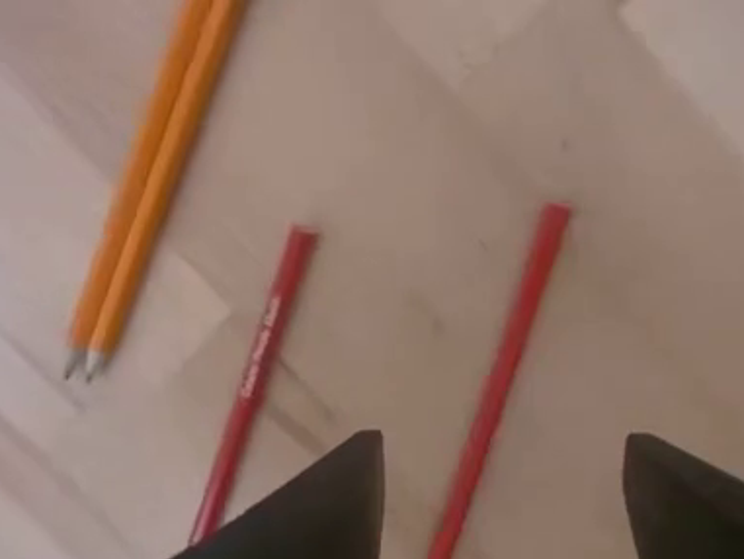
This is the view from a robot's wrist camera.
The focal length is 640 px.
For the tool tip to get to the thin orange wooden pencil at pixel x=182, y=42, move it 8.8 cm to the left, 7.5 cm up and 10.0 cm forward.
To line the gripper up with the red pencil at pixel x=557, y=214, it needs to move 1.7 cm to the right.
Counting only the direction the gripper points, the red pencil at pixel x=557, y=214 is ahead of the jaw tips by 8.4 cm.
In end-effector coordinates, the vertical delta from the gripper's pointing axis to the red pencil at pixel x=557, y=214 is 3.0 cm up.
